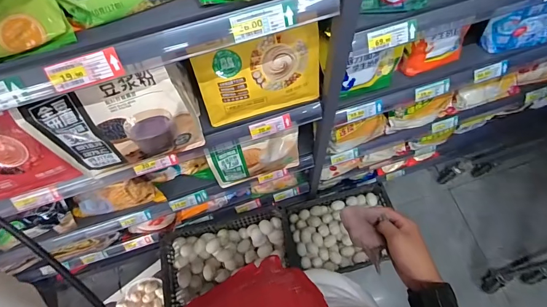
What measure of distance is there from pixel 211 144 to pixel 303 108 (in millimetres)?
252

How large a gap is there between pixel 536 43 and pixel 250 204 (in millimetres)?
976

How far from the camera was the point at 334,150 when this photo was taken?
42.60 inches

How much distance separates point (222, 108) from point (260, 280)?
376 millimetres

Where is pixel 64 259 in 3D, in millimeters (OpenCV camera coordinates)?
(-685, 348, 1157)

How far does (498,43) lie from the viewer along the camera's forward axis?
34.50 inches

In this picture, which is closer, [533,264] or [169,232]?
[169,232]

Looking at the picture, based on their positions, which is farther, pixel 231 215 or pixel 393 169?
pixel 393 169

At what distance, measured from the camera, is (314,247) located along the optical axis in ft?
4.608

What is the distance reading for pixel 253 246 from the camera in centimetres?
130.3

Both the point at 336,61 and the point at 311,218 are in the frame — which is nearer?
the point at 336,61

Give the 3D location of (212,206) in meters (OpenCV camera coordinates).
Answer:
(-0.220, 0.193, 1.278)

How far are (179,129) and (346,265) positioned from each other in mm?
970

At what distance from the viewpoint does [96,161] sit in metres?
0.682

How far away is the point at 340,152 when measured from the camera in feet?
3.654

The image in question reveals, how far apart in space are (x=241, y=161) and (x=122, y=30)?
1.630 ft

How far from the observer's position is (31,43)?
0.455m

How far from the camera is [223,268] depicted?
126.0cm

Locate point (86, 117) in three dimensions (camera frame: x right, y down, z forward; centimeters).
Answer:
(-31.1, -6.0, 58.7)

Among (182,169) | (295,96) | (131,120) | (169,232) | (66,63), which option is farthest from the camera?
(169,232)

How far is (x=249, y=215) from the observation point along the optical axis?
1318mm

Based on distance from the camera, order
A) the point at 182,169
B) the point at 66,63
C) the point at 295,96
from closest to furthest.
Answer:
the point at 66,63 < the point at 295,96 < the point at 182,169

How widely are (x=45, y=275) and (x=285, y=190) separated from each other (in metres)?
0.923
